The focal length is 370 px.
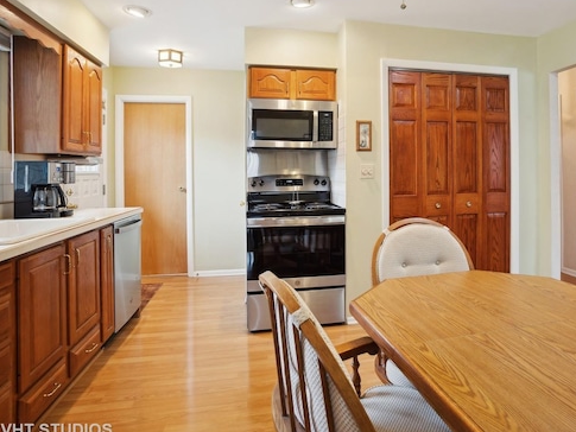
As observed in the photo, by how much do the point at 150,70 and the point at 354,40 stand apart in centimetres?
256

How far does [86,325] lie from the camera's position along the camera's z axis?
2316 mm

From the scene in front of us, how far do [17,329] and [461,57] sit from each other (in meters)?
3.43

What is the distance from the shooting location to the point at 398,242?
166cm

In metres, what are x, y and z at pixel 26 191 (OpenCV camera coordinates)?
(-1.65, -0.16, 2.53)

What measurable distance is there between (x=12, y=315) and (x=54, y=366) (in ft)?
1.59

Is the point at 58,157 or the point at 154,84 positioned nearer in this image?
the point at 58,157

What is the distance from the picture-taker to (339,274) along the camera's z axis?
2948mm

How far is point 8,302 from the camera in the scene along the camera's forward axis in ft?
5.24

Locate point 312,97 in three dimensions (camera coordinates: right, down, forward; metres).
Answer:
(0.22, -1.00, 3.07)

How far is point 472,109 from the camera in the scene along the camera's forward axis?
9.87 ft

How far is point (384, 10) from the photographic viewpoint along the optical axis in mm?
2647

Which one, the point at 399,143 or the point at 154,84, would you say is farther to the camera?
the point at 154,84

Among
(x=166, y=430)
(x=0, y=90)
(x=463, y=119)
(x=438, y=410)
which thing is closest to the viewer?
(x=438, y=410)

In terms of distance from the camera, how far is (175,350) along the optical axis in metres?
2.62

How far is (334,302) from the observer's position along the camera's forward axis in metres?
2.96

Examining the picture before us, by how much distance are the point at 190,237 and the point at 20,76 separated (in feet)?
7.63

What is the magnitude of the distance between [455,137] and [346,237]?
1272 mm

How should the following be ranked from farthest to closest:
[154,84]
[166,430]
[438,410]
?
[154,84]
[166,430]
[438,410]

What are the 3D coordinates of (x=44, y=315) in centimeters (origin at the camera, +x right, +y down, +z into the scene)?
(-113, 46, 186)

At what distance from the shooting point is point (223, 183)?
4461 mm

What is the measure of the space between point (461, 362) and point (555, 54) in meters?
3.30

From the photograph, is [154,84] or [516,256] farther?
[154,84]
